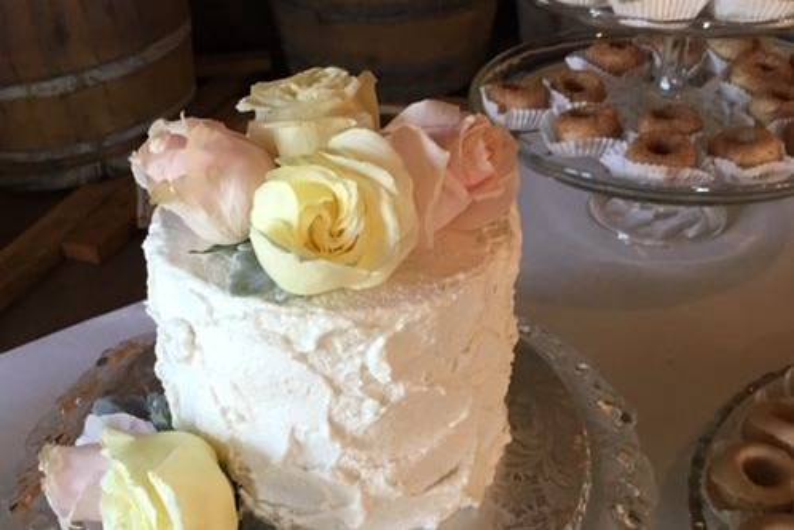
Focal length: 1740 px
what depth is the white paper cupcake liner at x=649, y=170 at
(Unit: cm) Round it. Return JSON.
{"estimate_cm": 106}
Planning a pinch grasp on the pale pink rose at x=455, y=166: how wide is it in cm? Round it. Return JSON.
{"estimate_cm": 6}
How long is the white paper cupcake liner at x=649, y=170 in reality in cm? Round it. Return JSON.
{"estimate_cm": 7}
Am I right that the yellow rose at x=335, y=216 is wider than 3 cm? Return JSON.
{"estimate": true}
How long is the mini donut at x=746, y=147 from one end to the other in cm? Round it. Return JSON.
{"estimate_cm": 5}
Compare the depth of the mini donut at x=746, y=147 and the yellow rose at x=335, y=216; which is closer to the camera? Return JSON.
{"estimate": "yellow rose"}
